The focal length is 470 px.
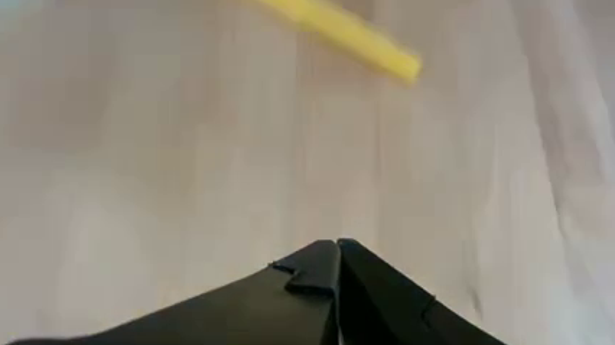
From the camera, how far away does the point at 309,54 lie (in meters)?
0.267

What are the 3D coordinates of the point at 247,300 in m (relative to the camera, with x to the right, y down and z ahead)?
(-0.009, 0.019, 0.068)

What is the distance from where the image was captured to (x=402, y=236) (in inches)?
8.90

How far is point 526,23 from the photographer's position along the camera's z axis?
0.312 m

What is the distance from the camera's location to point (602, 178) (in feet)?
0.868

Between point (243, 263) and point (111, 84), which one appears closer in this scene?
point (243, 263)

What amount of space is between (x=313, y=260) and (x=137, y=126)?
0.544 ft

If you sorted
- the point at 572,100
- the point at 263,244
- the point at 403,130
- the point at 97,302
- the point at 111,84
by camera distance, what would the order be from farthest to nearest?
the point at 572,100, the point at 403,130, the point at 111,84, the point at 263,244, the point at 97,302

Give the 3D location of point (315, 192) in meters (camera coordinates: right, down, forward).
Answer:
(0.003, 0.010, 0.228)

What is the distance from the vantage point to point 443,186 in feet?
0.797

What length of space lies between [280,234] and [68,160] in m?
0.105

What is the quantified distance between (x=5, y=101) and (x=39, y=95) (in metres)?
0.016

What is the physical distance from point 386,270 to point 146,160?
162 millimetres

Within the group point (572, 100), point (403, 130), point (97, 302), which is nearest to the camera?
point (97, 302)

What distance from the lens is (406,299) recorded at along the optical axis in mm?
75

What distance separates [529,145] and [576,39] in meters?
0.100

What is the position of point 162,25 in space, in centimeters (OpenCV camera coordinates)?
(-8.2, -8.3, 25.8)

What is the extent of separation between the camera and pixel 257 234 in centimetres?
21.3

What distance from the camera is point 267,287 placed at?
0.075m

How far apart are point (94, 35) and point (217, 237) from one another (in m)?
0.133

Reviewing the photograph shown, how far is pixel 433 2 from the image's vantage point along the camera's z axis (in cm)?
30.6

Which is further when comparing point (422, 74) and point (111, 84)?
point (422, 74)
